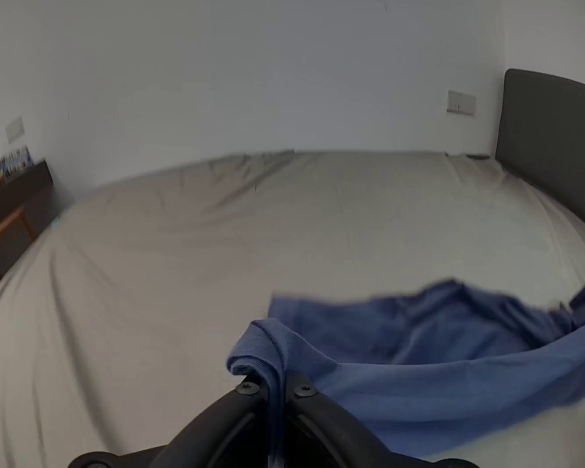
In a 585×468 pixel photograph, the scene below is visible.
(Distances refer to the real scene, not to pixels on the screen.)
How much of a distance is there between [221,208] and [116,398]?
1.526ft

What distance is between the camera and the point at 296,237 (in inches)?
18.25

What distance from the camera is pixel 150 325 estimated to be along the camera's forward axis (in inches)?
11.66

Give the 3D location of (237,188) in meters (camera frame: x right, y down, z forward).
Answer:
(-0.153, -0.130, 0.689)

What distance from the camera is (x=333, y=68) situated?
2.718ft

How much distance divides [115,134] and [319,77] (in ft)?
2.836

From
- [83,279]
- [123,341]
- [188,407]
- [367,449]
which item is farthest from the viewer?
[83,279]

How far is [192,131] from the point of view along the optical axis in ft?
2.980

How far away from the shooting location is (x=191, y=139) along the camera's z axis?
924 millimetres

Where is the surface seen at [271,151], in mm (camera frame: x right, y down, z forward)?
(-81, -334, 985)

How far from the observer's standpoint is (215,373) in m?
0.241

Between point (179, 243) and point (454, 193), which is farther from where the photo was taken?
point (454, 193)

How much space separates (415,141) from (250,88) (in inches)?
28.55

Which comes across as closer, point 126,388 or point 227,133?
point 126,388

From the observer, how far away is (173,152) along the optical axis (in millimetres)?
940

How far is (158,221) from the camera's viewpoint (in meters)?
0.564

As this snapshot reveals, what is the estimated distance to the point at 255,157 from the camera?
3.073 ft

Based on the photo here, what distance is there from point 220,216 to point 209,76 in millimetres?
632

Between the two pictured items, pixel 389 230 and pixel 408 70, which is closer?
pixel 389 230

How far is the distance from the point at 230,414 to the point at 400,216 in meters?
0.532

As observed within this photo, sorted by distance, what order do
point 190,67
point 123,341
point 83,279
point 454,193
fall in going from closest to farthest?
point 123,341
point 83,279
point 454,193
point 190,67

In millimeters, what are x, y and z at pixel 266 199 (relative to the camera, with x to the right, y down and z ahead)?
(-62, -85, 614)

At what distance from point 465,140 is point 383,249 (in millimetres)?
1005
